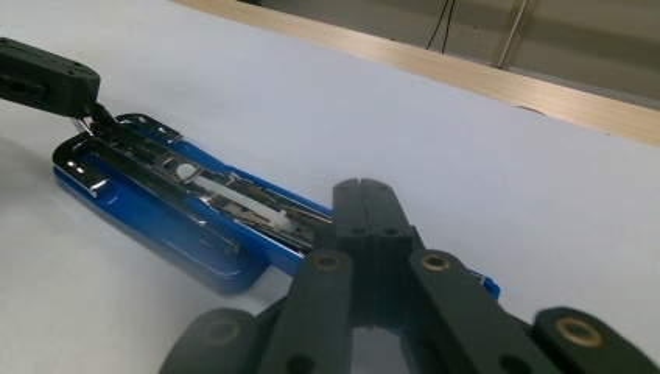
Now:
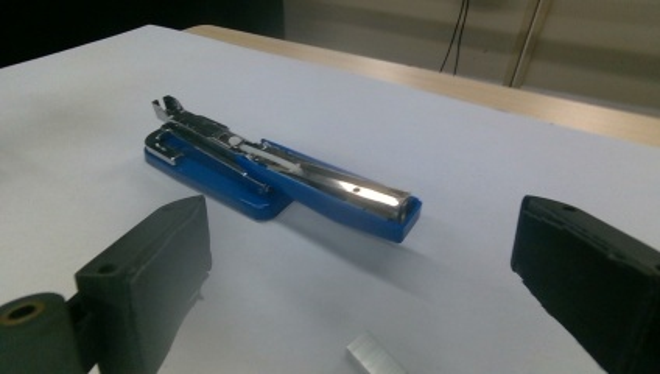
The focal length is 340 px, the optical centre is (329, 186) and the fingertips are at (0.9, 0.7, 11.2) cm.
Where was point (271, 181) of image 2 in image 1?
[242, 239]
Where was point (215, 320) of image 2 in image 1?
out of view
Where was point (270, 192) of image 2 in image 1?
[240, 252]
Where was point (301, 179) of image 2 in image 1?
[288, 241]
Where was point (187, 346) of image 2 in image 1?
out of view
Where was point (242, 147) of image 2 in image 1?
[197, 181]
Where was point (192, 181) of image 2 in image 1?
[124, 225]
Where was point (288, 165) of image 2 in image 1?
[268, 214]
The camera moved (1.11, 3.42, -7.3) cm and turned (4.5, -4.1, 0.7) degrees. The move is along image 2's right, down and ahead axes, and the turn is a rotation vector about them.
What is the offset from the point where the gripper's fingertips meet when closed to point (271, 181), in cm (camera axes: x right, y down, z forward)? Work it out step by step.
Same point in image 1: (242, 239)
Lens distortion: small
With the camera's turn undone = (242, 239) rotated by (-4.5, 4.1, -0.7) degrees = (267, 267)
Shift in y = 267 − 181 = 86 px
Pixels from centre = 267 − 186 = 81 px
Depth = (focal length × move down − pixels from centre × move ahead) / shift = (340 × 3.42 − 81 × (-7.3)) / 86 = (1162.8 − (-591.3)) / 86 = 1754.1 / 86 = 20.4 cm
Right of the camera = (x − centre x) × depth / focal length = (271 − 329) × 20.4 / 340 = -3.5 cm
Down from the camera = (y − centre y) × depth / focal length = (181 − 186) × 20.4 / 340 = -0.3 cm
Offset = (right, down, depth) − fingertips = (-3.5, -0.3, 20.4) − (0.9, 0.7, 11.2) = (-4.4, -1.0, 9.2) cm
Would closing now pinch that exact spot? no
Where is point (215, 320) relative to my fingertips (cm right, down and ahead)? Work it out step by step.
Same point in image 1: out of view, so can't triangulate
Depth by eye ≈ 16.2 cm
Right of the camera = (x − centre x) × depth / focal length = (215 − 329) × 16.2 / 340 = -5.4 cm
Down from the camera = (y − centre y) × depth / focal length = (320 − 186) × 16.2 / 340 = 6.4 cm
Offset = (right, down, depth) − fingertips = (-5.4, 6.4, 16.2) − (0.9, 0.7, 11.2) = (-6.3, 5.7, 5.0) cm
Would closing now pinch that exact spot? no
